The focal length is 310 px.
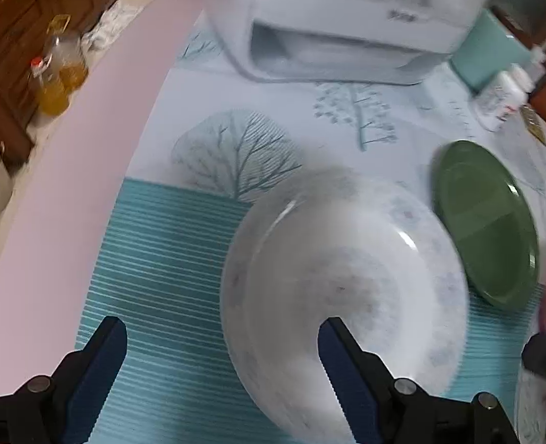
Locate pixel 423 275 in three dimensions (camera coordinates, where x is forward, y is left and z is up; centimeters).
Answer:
(21.6, -11.6, -3.8)

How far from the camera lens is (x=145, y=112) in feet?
0.752

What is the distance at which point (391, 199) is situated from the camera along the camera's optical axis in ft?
0.730

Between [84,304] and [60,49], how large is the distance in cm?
126.7

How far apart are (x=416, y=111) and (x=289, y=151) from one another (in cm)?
17.8

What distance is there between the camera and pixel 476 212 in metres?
0.272

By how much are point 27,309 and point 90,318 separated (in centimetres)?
4.8

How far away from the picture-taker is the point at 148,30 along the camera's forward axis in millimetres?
273

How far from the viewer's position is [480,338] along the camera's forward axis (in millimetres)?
226

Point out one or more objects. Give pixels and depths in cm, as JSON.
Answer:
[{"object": "green plate", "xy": [486, 221], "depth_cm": 27.2}, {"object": "white patterned deep plate", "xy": [344, 288], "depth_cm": 20.4}, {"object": "teal placemat", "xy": [169, 283], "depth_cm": 18.4}]

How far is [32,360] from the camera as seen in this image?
0.462 feet

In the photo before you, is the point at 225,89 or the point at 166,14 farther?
the point at 166,14

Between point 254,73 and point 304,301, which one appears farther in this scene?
point 254,73

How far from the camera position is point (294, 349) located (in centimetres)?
17.9

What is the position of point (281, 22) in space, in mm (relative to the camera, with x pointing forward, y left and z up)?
(192, -12, 142)

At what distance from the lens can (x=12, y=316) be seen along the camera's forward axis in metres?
0.147

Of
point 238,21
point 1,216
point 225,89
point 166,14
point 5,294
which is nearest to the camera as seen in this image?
point 5,294

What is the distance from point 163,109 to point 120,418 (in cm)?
23.0
